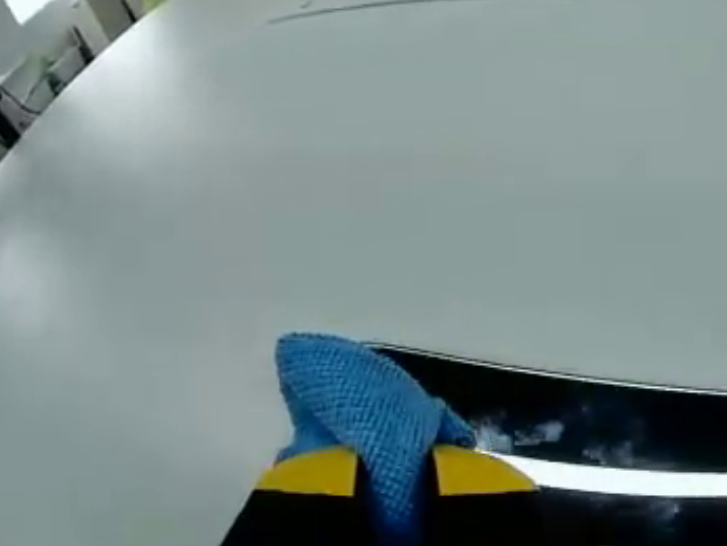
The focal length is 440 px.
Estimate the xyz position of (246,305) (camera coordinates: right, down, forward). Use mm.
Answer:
(-54, 15, 199)

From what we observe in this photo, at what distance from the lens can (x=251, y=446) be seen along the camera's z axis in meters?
0.158

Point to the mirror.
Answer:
[725, 517]

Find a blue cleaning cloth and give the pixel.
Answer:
(366, 423)

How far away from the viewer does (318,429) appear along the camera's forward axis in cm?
11.1

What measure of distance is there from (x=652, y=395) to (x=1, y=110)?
1.016m

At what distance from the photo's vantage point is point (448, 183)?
20.6 cm

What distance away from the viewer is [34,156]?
44.5 cm

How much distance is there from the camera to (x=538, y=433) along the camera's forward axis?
127 millimetres

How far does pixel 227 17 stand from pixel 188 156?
1.024 feet

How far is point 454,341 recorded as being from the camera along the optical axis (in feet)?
0.522

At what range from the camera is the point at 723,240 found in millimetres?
143

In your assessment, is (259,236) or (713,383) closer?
(713,383)

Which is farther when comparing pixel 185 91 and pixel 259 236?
pixel 185 91

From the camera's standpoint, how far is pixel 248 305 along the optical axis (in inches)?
7.80

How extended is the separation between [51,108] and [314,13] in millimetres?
496

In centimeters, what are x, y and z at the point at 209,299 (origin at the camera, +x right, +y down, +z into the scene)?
(-7.6, 1.3, 20.8)

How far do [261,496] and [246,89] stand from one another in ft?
1.063

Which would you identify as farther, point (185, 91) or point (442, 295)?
point (185, 91)
